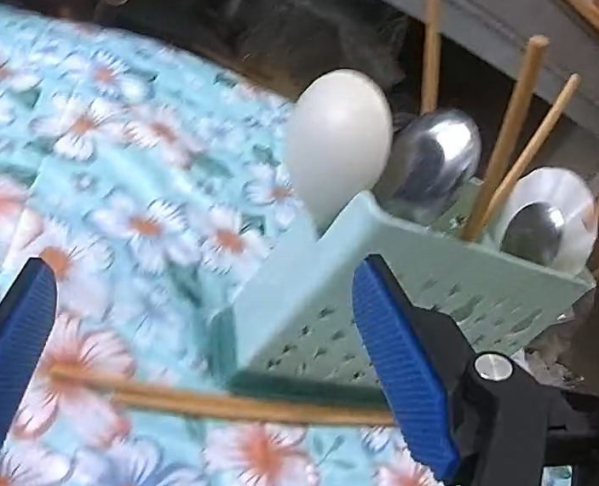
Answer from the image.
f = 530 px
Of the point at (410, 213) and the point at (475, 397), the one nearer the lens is the point at (475, 397).
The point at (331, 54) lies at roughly 25in from the camera.
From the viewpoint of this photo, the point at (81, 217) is 11in away.
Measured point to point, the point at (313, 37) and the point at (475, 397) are 25in apart.
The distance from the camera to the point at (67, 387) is 8in.
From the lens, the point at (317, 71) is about 27in away.
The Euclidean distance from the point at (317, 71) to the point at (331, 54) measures 2in.
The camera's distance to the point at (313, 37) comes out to 25in.
